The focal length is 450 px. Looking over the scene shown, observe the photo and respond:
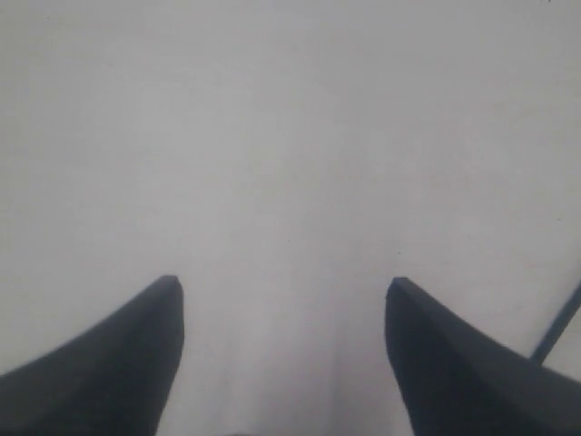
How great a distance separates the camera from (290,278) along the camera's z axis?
11.88 inches

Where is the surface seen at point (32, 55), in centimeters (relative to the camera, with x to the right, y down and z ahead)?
(-21.4, -11.8, 37.7)

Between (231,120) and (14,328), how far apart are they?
207mm

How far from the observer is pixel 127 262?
0.309 m

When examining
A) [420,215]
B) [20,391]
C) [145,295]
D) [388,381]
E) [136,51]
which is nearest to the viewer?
[20,391]

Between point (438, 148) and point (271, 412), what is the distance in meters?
0.224

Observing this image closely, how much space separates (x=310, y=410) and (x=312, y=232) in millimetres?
113

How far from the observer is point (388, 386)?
0.907 feet

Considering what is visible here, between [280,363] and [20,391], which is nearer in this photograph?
[20,391]

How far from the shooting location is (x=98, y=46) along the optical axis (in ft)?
1.256

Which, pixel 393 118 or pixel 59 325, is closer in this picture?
pixel 59 325

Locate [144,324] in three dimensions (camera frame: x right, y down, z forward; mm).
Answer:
(-29, 26, 91)

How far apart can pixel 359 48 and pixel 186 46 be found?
0.148 meters

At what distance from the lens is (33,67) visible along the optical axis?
0.372 m

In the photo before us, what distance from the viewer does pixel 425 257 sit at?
31.1cm

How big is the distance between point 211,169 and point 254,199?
0.042 meters

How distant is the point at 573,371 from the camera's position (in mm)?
283

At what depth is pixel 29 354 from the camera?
0.933 feet

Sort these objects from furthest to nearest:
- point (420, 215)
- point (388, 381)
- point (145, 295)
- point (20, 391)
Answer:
1. point (420, 215)
2. point (388, 381)
3. point (145, 295)
4. point (20, 391)

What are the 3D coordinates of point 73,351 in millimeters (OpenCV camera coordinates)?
(-37, 26, 78)

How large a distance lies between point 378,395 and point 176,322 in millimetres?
203

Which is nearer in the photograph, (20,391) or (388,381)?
(20,391)

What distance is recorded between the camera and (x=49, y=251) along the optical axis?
31.1 centimetres
